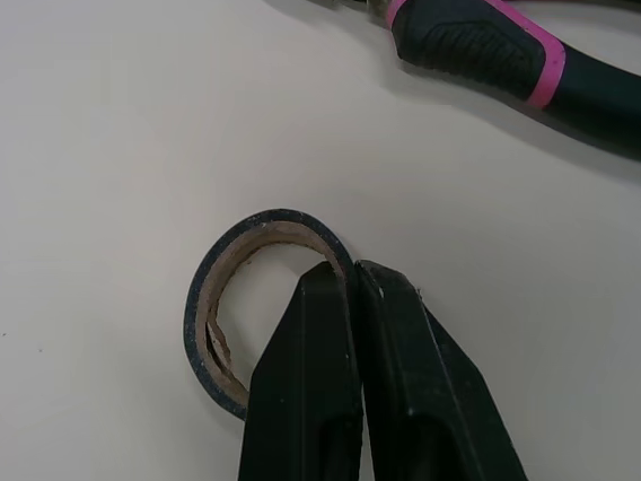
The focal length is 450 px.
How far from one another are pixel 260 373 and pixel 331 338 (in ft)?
0.04

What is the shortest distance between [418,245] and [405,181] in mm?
16

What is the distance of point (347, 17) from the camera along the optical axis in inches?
4.61

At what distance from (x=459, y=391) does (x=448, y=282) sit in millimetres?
36

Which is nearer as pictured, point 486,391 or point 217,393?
point 486,391

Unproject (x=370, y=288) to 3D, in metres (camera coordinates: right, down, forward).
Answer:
(0.010, 0.009, 0.085)

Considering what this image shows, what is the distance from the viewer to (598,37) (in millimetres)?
107

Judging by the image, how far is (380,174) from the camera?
10.5cm

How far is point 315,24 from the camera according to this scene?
0.386 feet

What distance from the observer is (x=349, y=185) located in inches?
4.12

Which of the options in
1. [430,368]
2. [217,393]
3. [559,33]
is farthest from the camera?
[559,33]

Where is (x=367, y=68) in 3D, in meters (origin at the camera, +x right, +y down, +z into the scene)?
(0.012, -0.044, 0.113)

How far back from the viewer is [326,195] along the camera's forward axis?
104 mm

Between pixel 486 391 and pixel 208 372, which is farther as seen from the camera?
pixel 208 372

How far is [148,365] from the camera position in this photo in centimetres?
9.7

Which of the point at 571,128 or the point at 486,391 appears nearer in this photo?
the point at 486,391

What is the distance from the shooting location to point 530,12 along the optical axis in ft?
0.36

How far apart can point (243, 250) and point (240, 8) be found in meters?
0.07

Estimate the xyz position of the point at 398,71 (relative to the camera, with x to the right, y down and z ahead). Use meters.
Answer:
(0.020, -0.043, 0.112)

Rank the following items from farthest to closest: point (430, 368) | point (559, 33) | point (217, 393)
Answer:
point (559, 33), point (217, 393), point (430, 368)

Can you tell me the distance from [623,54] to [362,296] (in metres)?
0.09

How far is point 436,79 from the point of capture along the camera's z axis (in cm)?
11.0
